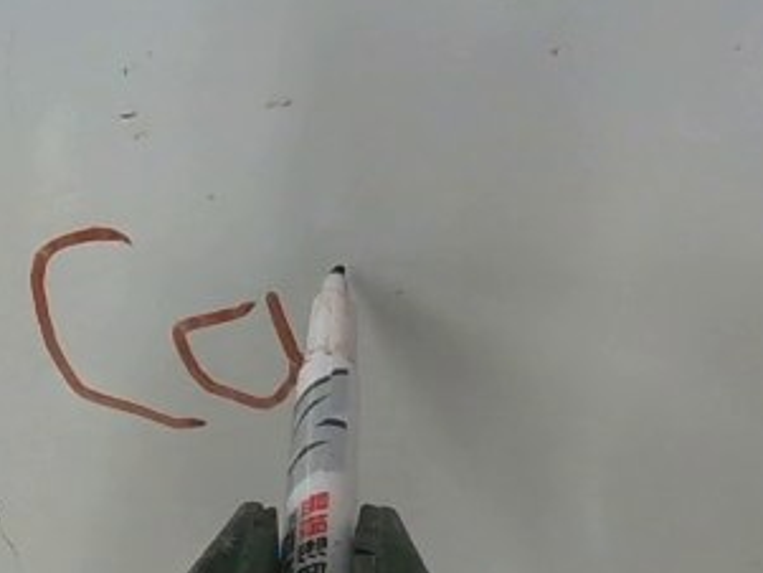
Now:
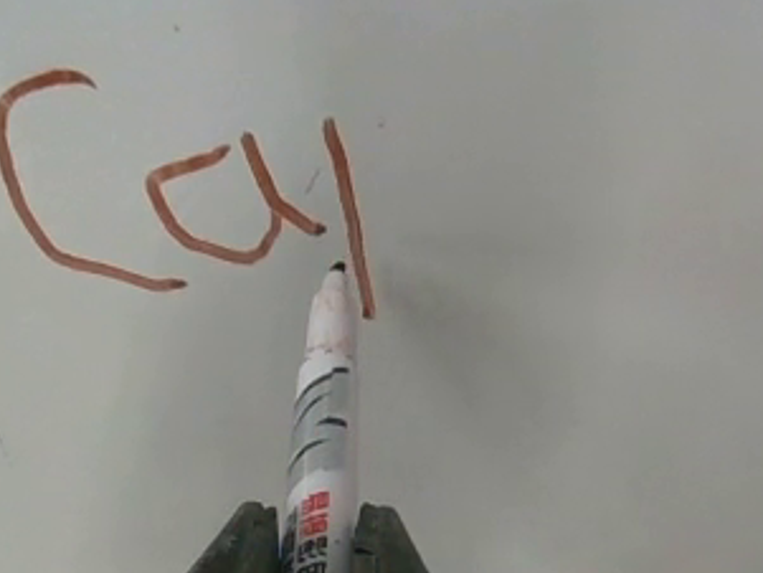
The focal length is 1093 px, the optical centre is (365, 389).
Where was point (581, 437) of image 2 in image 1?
[585, 550]
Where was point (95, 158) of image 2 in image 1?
[126, 307]
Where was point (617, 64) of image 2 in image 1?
[625, 215]
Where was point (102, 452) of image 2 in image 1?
[124, 560]
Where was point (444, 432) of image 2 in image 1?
[454, 544]
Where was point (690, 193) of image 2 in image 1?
[692, 331]
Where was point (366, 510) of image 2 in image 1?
on the gripper
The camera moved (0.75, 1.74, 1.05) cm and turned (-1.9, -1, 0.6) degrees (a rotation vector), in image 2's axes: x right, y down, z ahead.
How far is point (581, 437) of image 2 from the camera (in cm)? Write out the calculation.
In image 1: (585, 550)
Lens distortion: small
With the camera's turn undone = (585, 550) rotated by (1.9, 1, -0.6) degrees = (605, 511)
Shift in y = 511 - 437 = 74 px
Pixels from centre = 511 - 389 = 122 px
Depth = (focal length × move down - pixels from centre × move ahead) / shift = (1093 × 1.74 - 122 × 1.05) / 74 = (1901.82 - 128.1) / 74 = 1773.72 / 74 = 24.0 cm
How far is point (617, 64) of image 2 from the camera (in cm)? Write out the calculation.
In image 1: (625, 215)
Lens distortion: small
With the camera's turn undone = (625, 215) rotated by (1.9, 1, -0.6) degrees = (645, 174)
Shift in y = 174 - 64 = 110 px
Pixels from centre = 174 - 389 = -215 px
Depth = (focal length × move down - pixels from centre × move ahead) / shift = (1093 × 1.74 - (-215) × 1.05) / 110 = (1901.82 - (-225.75)) / 110 = 2127.57 / 110 = 19.3 cm
